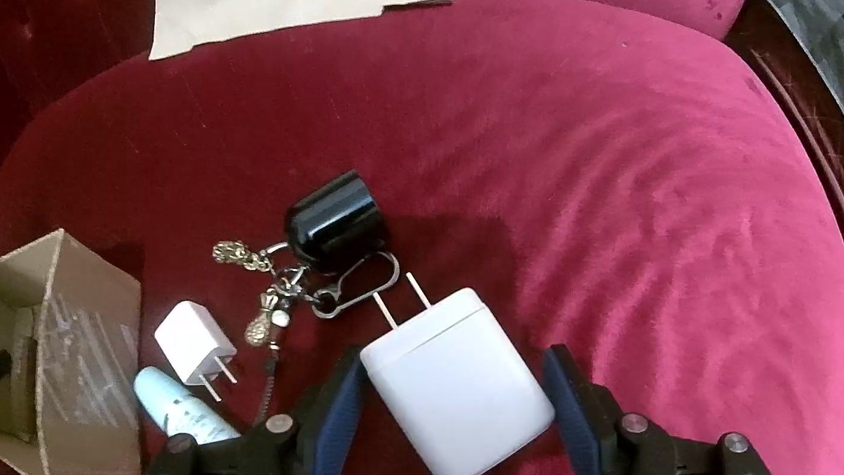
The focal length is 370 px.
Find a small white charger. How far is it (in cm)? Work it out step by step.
Location: (463, 395)
Opposite edges: (390, 410), (505, 333)
Apparent size = sqrt((505 - 390)^2 + (410 - 333)^2) = 138 px
Real size: about 4.0 cm
Depth = focal length * real size / apparent size = 370 * 4.0 / 138 = 10.7 cm
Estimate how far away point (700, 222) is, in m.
0.20
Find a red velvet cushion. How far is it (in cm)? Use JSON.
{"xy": [592, 166], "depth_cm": 20.6}
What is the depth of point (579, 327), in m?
0.17
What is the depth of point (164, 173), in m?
0.18
